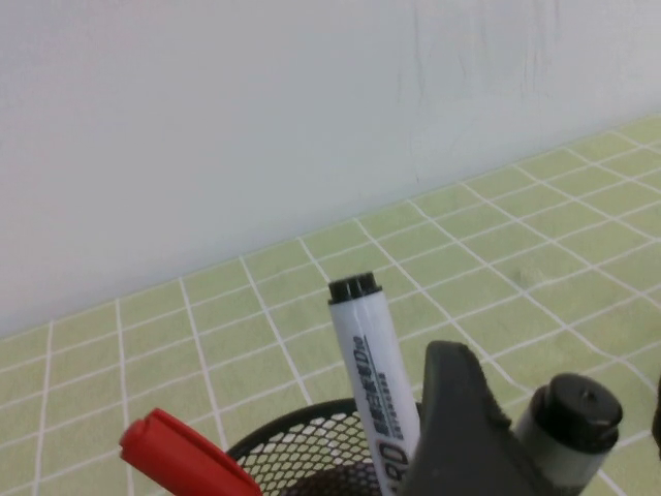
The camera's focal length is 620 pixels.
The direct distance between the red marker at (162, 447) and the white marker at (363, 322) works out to 58 millimetres.
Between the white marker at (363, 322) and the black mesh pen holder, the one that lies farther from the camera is the black mesh pen holder.
